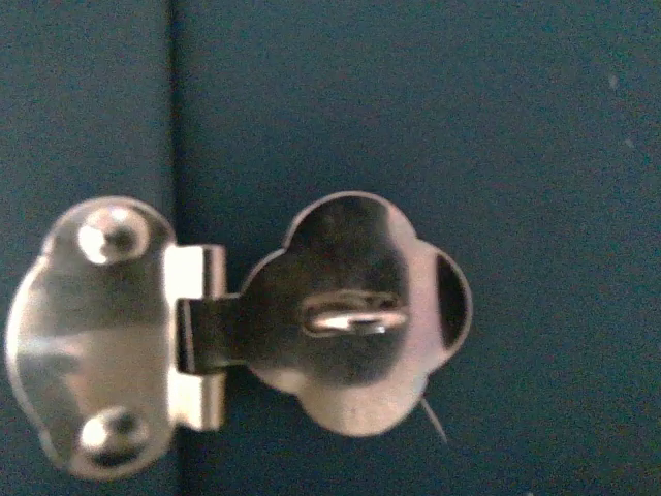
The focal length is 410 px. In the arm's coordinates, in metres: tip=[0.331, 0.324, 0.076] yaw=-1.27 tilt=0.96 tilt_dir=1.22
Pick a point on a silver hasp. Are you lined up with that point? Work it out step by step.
Silver hasp: at (362, 393)
Spot straight below the gripper: (332, 402)
Gap right in the image ≈ 0.007 m
Gap up in the image ≈ 0.003 m
Image right, in the arm's axes = (cos(yaw), sin(yaw)) = (cos(-1.27), sin(-1.27)) = (0.296, -0.955)
Image up, in the arm's axes = (-sin(yaw), cos(yaw)) = (0.955, 0.296)
Move = gap right × image right + gap up × image up = 0.007 × (0.296, -0.955) + 0.003 × (0.955, 0.296) = (0.005, -0.006) m
Goal = tip + move = (0.331, 0.324) + (0.005, -0.006) = (0.336, 0.318) m
Length of the move = √(0.005² + (-0.006)²) = 0.008 m
Lined up (within 0.02 m)? 0.008 < 0.02, so yes
